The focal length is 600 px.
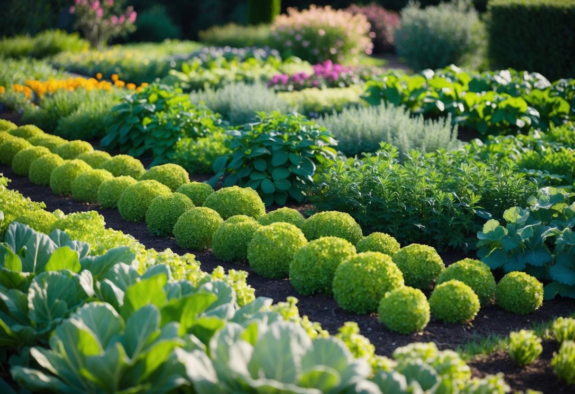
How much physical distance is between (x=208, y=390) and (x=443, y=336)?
183 cm

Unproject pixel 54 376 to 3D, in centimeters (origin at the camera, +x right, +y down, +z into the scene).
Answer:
(-112, 86, 287)

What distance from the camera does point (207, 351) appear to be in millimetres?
2797

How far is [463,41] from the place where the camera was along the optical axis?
1488 cm

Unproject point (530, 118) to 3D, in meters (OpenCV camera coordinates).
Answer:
(3.40, -1.11, 8.34)

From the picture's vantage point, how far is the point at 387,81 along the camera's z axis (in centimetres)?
920

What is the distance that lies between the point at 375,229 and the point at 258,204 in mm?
1106

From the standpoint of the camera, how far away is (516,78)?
9406 mm

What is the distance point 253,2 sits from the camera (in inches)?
842

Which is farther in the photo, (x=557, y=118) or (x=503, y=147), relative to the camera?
(x=557, y=118)

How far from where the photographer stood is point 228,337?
2559 mm

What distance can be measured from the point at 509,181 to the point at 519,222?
1015 mm

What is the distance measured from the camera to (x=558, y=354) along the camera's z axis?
10.8 ft

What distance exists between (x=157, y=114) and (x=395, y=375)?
20.3 ft

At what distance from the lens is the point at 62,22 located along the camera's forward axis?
22.5 metres

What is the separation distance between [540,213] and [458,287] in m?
1.32

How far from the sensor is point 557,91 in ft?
29.5

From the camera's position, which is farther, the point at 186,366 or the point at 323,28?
the point at 323,28

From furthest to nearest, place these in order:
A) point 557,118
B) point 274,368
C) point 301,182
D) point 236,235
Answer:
point 557,118
point 301,182
point 236,235
point 274,368

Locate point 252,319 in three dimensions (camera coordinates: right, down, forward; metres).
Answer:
(-0.17, 0.59, 2.84)

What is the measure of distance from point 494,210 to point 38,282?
377 centimetres

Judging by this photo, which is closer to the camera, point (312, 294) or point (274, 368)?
point (274, 368)

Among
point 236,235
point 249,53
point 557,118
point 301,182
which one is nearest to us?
point 236,235
